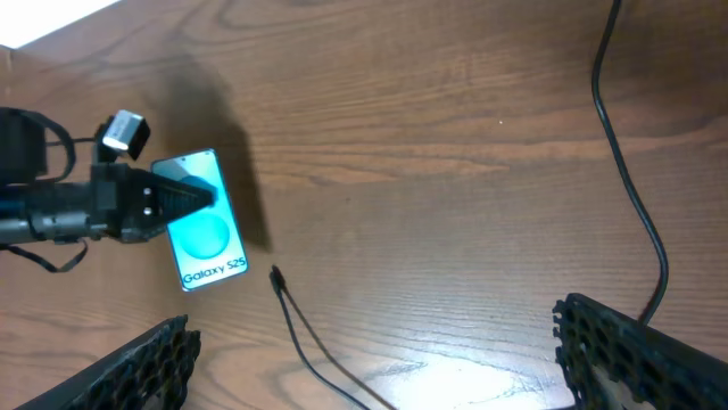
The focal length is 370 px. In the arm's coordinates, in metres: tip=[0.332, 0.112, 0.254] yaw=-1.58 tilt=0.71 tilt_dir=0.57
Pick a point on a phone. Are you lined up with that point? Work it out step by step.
Phone: pixel (206, 239)
Where the gripper would land, going straight down: (486, 283)
Error right in the image ≈ -0.274 m
Error up in the image ≈ 0.040 m
Image right, in the arm's axes = (cos(yaw), sin(yaw)) = (cos(-1.58), sin(-1.58)) = (-0.009, -1.000)
Image up, in the arm's axes = (-sin(yaw), cos(yaw)) = (1.000, -0.009)
Move = error right × image right + error up × image up = -0.274 × (-0.009, -1.000) + 0.040 × (1.000, -0.009) = (0.042, 0.274) m
Goal = tip + move = (0.332, 0.112) + (0.042, 0.274) = (0.374, 0.386) m
Length of the move = √(0.042² + 0.274²) = 0.277 m
Lined up (within 0.02 m)? 0.277 ≥ 0.02, so no
